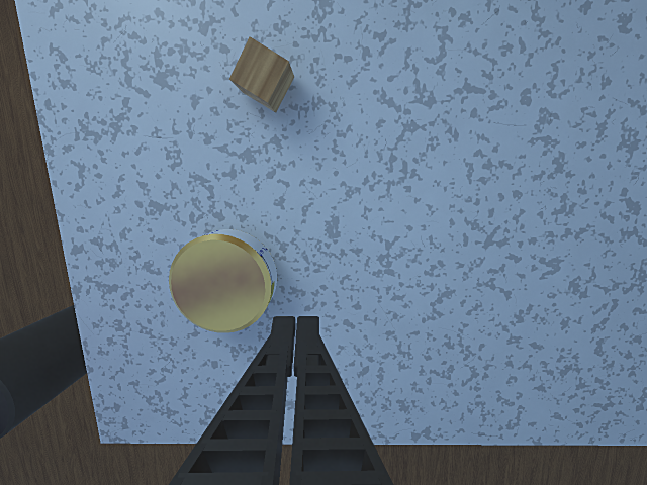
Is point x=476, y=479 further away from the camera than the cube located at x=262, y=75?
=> yes
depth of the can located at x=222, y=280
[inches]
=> The camera is 9.5 in from the can located at x=222, y=280.
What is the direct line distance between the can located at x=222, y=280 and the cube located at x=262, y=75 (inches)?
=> It comes to 6.2 in.
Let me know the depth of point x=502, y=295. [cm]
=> The depth is 27.2 cm.
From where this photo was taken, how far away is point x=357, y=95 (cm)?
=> 24.4 cm, roughly.
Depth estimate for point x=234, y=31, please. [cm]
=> Roughly 23.9 cm.
